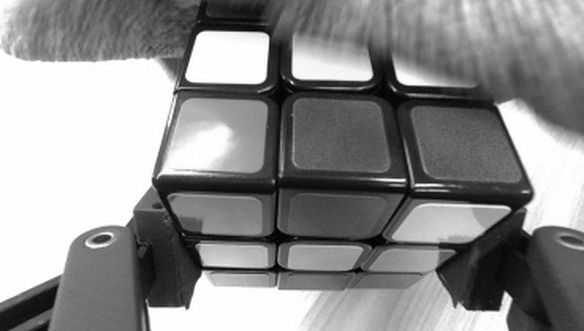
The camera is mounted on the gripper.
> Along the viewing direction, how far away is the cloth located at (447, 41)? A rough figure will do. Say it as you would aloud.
Five centimetres.
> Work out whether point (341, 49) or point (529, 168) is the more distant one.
Point (529, 168).
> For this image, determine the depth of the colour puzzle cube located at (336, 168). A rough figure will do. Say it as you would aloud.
Five centimetres.
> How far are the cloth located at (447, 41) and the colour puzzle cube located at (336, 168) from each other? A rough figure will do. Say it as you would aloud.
Three centimetres.
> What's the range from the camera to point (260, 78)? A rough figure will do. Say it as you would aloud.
Five centimetres.
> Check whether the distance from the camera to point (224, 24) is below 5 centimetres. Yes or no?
No.
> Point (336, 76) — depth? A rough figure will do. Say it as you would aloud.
Five centimetres.
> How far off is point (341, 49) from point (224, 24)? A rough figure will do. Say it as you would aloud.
Two centimetres.
